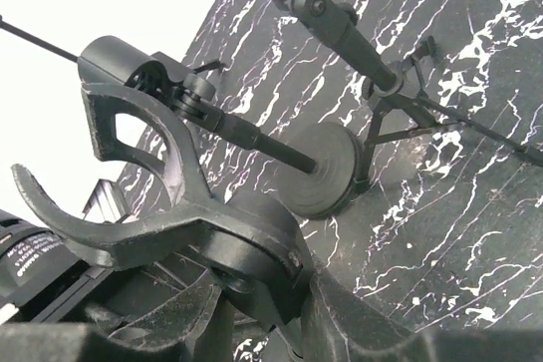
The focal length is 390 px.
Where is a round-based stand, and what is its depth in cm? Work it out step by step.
Position in the image: (317, 194)
Edges: (305, 218), (333, 123)
Span in the image = sqrt((333 - 305)^2 + (218 - 123)^2) = 99 px
Actual span: about 10.8 cm
Depth = focal length * actual span / span in the image = 390 * 10.8 / 99 = 42.5 cm
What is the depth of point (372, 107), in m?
0.30
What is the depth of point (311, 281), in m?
0.11
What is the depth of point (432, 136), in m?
0.36
